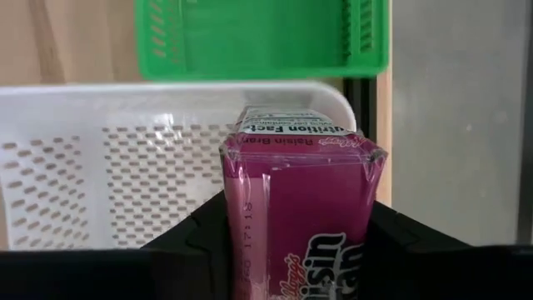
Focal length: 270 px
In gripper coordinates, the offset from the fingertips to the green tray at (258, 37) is 0.02 m left, 0.06 m up and 0.14 m forward.
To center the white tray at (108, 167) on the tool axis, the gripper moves 0.14 m left and 0.03 m down.
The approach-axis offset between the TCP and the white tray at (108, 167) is 0.10 m.
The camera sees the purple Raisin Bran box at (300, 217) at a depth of 0.07 m.
